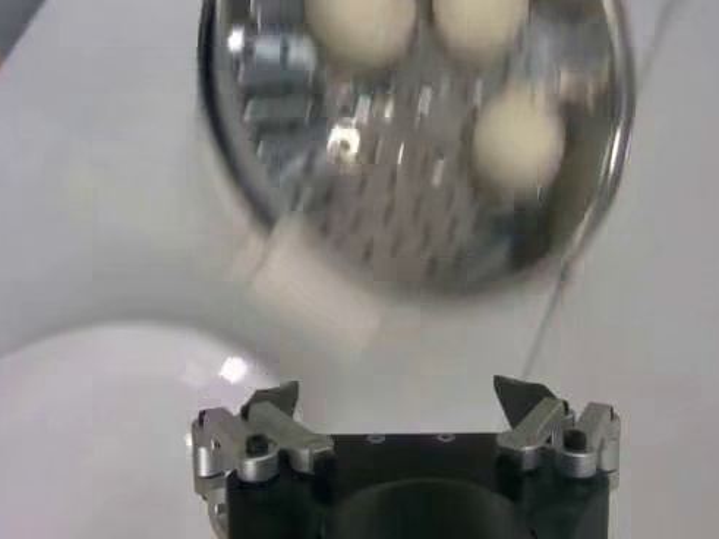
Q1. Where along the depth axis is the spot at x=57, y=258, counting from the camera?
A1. 39.6cm

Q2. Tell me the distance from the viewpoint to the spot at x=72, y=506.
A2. 39.8cm

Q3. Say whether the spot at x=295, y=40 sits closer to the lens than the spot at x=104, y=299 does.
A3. Yes

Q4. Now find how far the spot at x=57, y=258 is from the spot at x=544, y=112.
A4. 39.4cm

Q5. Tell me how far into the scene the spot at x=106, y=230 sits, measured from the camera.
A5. 40.9cm

